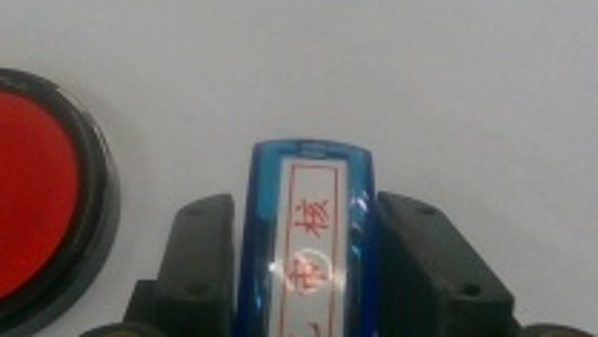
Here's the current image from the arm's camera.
Input: Let me know the depth of the blue stamp seen at 301,298. In millimeters, please.
Output: 85 mm.
Input: distance from camera to the spot at 204,312? In millimeters, please.
Output: 73 mm.
Input: Compare the spot at 281,249 with the spot at 459,161: which one is closer to the camera?
Output: The spot at 281,249.
Input: Relative to the camera, is the spot at 278,95 farther off than the spot at 464,258?
Output: Yes.
Input: Length of the straight line joining the spot at 459,161 and the blue stamp seen at 301,298? In millimeters, please.
Output: 86 mm.
